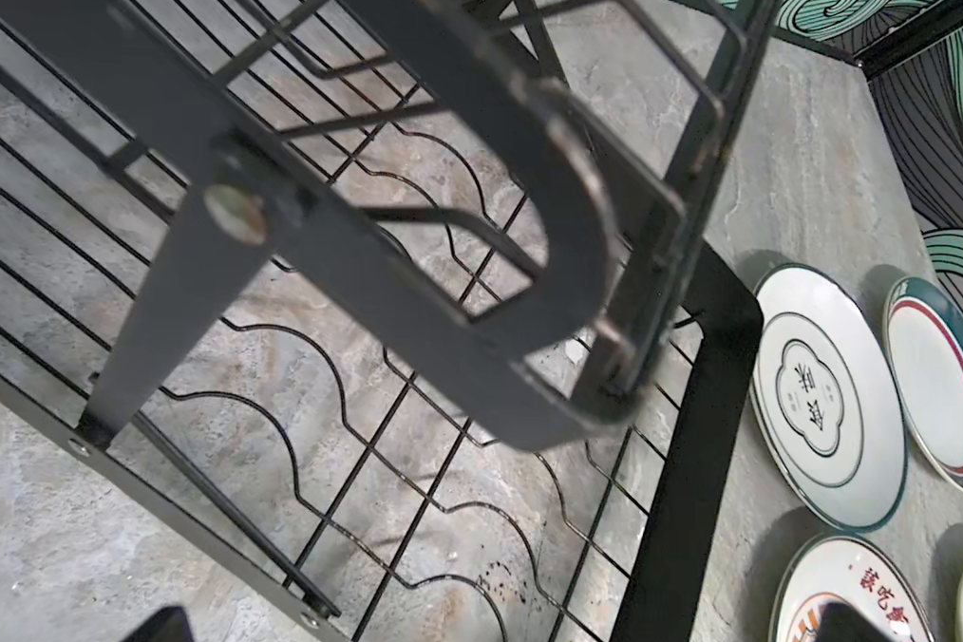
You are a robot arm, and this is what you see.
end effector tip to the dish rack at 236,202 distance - 6.8 centimetres
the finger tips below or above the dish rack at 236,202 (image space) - below
